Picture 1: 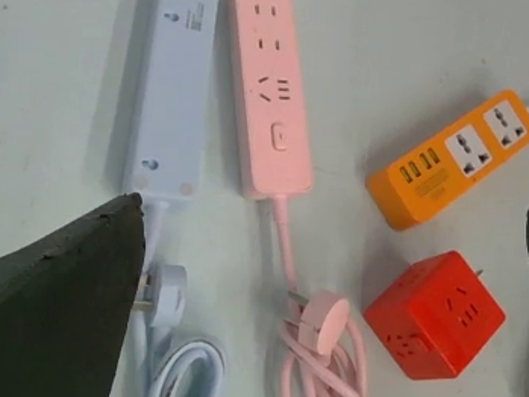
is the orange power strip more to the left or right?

Right.

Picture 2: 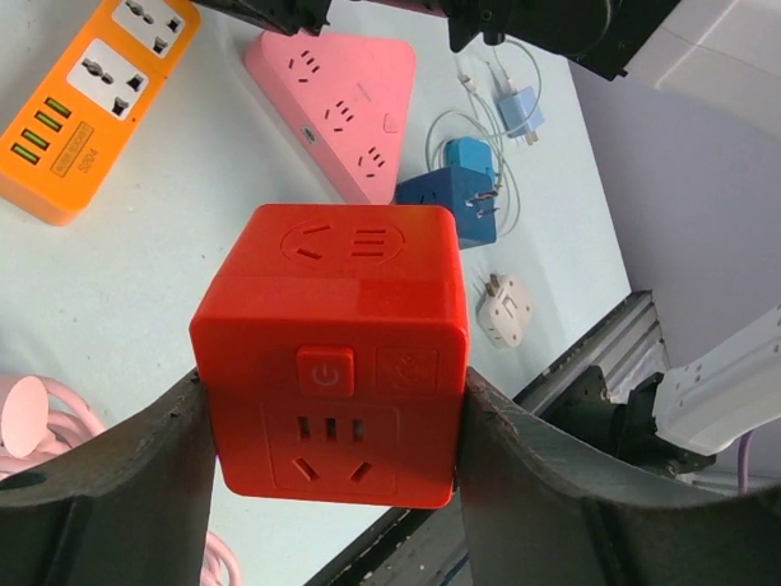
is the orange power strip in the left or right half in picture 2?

Left.

